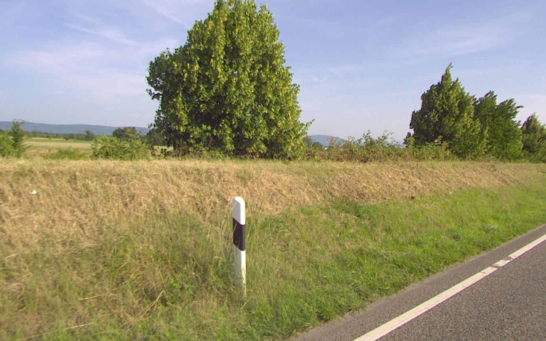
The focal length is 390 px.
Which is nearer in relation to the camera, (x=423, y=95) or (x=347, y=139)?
(x=347, y=139)

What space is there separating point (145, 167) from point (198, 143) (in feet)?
10.4

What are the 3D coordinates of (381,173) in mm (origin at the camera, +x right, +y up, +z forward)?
(2425, -54, 8848)

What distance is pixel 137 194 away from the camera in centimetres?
456

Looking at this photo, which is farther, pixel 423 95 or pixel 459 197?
pixel 423 95

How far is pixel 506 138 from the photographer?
93.9 ft

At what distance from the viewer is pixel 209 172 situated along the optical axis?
5.81 m

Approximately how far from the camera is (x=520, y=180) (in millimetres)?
15410

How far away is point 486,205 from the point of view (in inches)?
400

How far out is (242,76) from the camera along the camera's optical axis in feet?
35.5

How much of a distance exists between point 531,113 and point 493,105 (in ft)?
71.8

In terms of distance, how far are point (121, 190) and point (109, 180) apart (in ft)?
0.82

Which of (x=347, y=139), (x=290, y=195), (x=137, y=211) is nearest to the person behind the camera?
(x=137, y=211)

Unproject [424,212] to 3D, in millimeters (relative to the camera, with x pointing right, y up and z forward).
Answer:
(3103, -820, 8147)

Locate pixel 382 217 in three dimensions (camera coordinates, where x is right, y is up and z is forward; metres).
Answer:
(1.92, -0.80, 6.98)

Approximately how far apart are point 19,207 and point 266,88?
6386mm

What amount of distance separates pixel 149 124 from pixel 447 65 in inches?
689

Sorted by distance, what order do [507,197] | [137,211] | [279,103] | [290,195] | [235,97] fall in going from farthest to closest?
[507,197] > [279,103] > [235,97] > [290,195] > [137,211]

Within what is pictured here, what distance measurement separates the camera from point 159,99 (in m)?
10.4

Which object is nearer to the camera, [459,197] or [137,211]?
[137,211]

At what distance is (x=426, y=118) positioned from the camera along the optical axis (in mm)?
21498

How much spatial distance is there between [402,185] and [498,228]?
1993 mm

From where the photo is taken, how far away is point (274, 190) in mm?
6075
